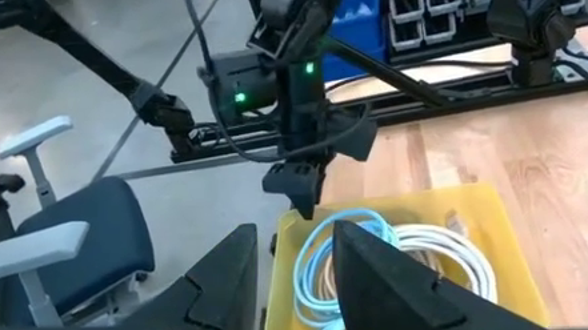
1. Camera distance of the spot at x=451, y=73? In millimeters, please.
Roughly 803mm.
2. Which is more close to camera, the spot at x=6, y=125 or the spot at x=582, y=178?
The spot at x=582, y=178.
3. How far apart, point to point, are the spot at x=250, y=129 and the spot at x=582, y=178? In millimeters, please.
Roughly 529mm.
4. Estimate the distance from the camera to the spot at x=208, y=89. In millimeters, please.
Roughly 452mm.
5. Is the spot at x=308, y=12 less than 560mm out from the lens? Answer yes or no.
Yes.
